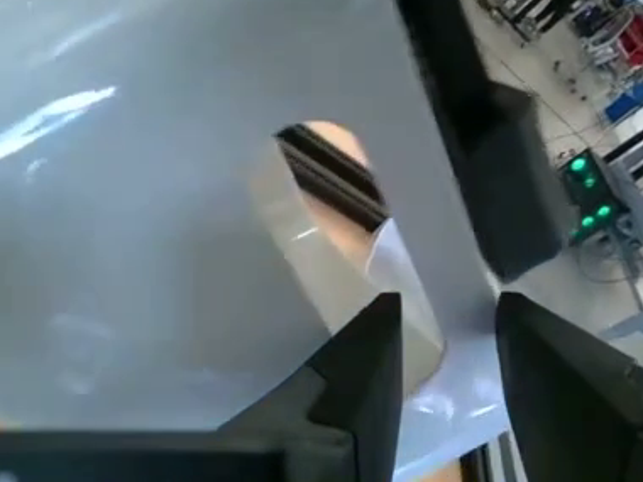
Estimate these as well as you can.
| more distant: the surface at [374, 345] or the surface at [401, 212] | The surface at [401, 212] |
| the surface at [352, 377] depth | 3 in |
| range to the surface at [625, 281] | 131 in |
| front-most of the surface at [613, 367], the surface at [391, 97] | The surface at [613, 367] |
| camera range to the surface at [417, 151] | 4 in |
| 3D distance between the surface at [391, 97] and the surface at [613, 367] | 2 in |
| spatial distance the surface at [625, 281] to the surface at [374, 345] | 149 in |
